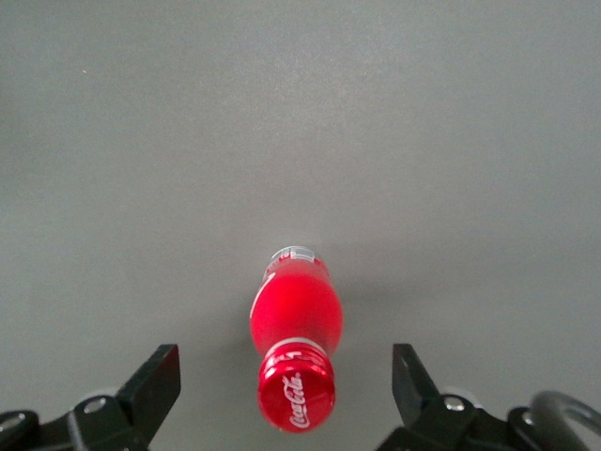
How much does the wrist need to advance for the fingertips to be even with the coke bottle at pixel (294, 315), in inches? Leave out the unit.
0.4
